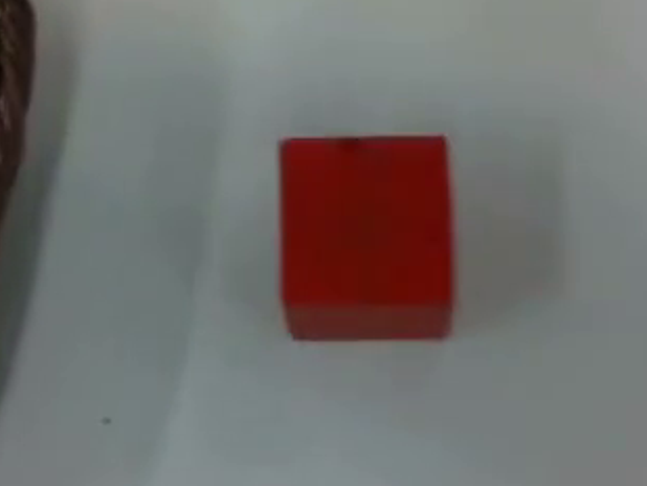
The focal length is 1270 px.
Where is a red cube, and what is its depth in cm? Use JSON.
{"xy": [365, 235], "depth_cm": 35.5}
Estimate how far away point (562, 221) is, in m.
0.404
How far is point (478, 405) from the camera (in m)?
0.388
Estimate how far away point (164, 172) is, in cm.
41.7
